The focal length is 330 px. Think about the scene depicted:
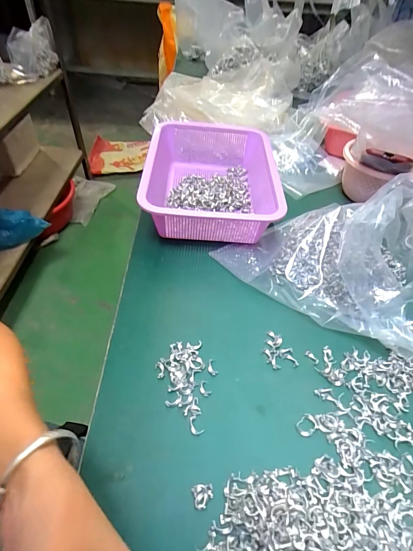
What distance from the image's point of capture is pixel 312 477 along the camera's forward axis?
1.038 ft

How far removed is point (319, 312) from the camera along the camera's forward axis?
438 mm

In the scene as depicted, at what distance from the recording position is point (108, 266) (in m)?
1.446

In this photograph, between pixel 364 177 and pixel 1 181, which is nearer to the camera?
pixel 364 177

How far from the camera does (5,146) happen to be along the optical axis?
140.7cm

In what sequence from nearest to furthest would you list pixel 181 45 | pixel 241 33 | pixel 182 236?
pixel 182 236 < pixel 241 33 < pixel 181 45

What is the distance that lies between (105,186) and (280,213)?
150.1 cm

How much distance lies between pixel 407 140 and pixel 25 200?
1.464m

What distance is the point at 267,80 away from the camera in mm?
875

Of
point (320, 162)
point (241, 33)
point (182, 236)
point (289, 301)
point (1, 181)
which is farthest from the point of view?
point (1, 181)

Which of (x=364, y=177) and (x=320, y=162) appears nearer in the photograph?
(x=364, y=177)

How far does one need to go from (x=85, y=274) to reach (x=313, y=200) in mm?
1078

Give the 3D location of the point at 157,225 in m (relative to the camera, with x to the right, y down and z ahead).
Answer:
(-0.078, -0.079, 0.515)

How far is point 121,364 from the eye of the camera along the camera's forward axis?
1.270 ft

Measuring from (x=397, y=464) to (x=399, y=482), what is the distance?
17mm

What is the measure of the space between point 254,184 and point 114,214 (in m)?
1.210

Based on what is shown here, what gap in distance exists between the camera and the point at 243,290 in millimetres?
463

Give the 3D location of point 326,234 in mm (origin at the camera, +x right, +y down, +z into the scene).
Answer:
(160, -55, 434)

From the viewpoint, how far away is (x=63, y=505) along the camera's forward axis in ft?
0.604

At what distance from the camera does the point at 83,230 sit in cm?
156.8

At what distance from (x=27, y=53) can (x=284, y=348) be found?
5.027ft

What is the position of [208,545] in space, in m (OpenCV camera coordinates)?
(0.001, 0.229, 0.276)

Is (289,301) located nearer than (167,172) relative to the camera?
Yes
